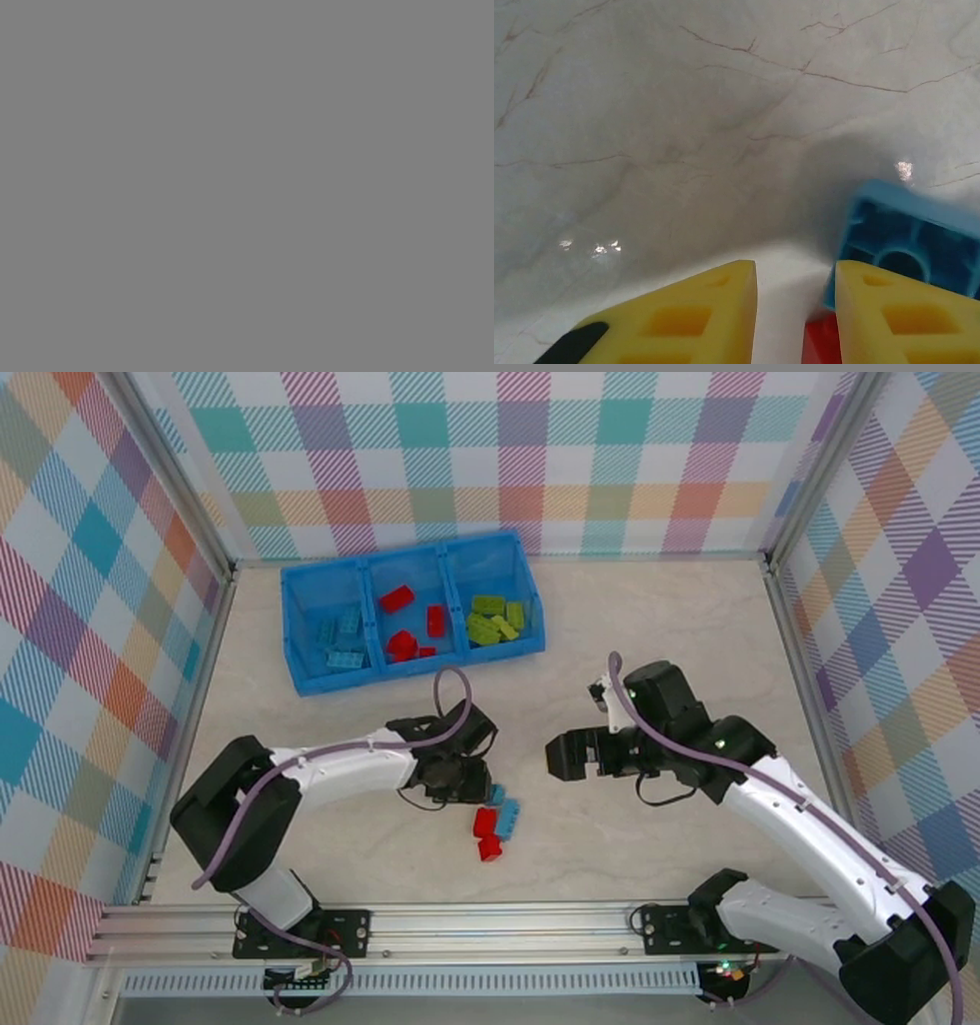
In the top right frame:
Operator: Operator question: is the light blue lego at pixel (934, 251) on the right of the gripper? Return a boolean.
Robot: true
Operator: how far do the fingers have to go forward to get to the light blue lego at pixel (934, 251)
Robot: roughly 15 millimeters
